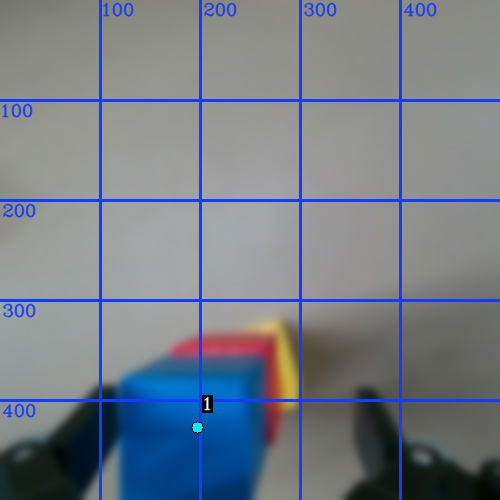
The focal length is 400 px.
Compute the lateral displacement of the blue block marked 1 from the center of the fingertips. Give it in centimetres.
1.4 centimetres left
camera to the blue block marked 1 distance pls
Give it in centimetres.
13.8 centimetres
